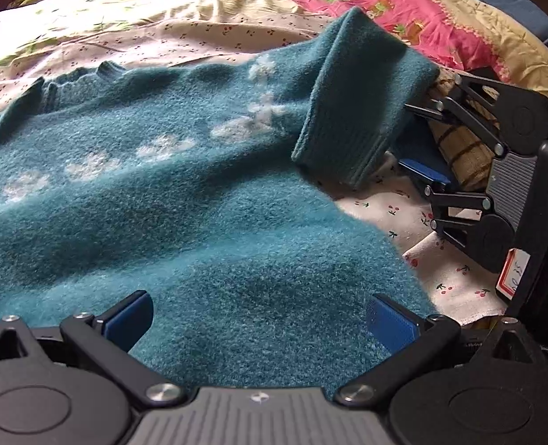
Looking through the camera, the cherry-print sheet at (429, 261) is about 24.4 cm away.
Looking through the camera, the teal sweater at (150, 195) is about 25.2 cm away.
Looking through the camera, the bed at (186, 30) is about 48.5 cm away.
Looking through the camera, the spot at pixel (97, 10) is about 57.7 cm away.
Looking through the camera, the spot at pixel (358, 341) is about 18.1 cm away.
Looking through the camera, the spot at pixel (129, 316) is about 11.1 cm away.
